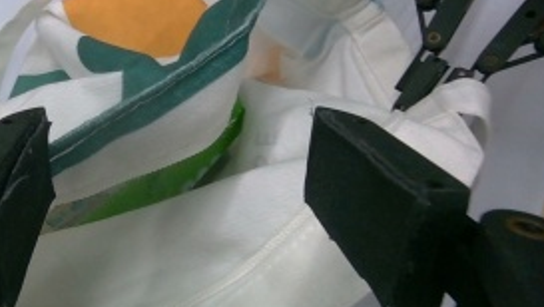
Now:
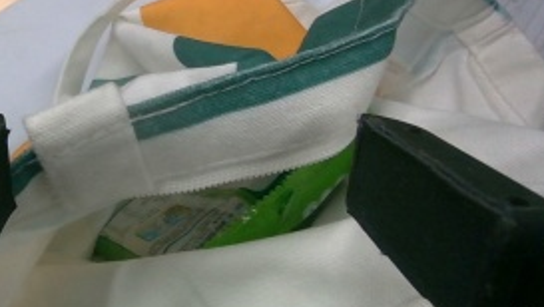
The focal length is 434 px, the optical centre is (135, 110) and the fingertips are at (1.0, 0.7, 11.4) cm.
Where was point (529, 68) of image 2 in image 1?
[396, 53]
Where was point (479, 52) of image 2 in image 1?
[359, 39]
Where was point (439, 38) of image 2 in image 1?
[327, 26]
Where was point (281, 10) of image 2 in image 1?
[196, 3]
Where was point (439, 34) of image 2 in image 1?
[326, 23]
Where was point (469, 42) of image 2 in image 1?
[351, 30]
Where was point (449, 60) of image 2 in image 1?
[337, 46]
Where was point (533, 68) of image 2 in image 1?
[398, 53]
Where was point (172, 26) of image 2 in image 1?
[85, 24]
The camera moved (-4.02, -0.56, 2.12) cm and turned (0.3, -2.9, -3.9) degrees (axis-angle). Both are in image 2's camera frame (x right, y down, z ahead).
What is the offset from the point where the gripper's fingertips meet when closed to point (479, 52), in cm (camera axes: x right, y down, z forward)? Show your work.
Match in image 1: (359, 39)
Lens distortion: small
Without the rotation = (359, 39) rotated by (-0.3, 2.9, 3.9) degrees = (392, 56)
Disparity in x = 392 - 479 = -87 px
Pixels from centre = 392 - 135 = 257 px
Depth = (focal length * move right - pixels from centre * move ahead) / disparity = (434 * (-4.02) - 257 * 2.12) / (-87) = (-1744.68 - 544.84) / (-87) = -2289.52 / (-87) = 26.3 cm
Right of the camera ≈ 21.1 cm
Down from the camera ≈ -3.5 cm
Offset = (right, down, depth) - fingertips = (21.1, -3.5, 26.3) - (1.0, 0.7, 11.4) = (20.1, -4.2, 14.9) cm
Is that point where the fingertips would close? no
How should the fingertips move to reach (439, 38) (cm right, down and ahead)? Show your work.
Match in image 1: (327, 26)
Lens distortion: small
Without the rotation = (327, 26) rotated by (-0.3, 2.9, 3.9) degrees = (359, 41)
Disparity in x = 359 - 439 = -80 px
Pixels from centre = 359 - 135 = 224 px
Depth = (focal length * move right - pixels from centre * move ahead) / disparity = (434 * (-4.02) - 224 * 2.12) / (-80) = (-1744.68 - 474.88) / (-80) = -2219.56 / (-80) = 27.7 cm
Right of the camera ≈ 19.6 cm
Down from the camera ≈ -4.6 cm
Offset = (right, down, depth) - fingertips = (19.6, -4.6, 27.7) - (1.0, 0.7, 11.4) = (18.6, -5.3, 16.3) cm
Is that point where the fingertips would close? no
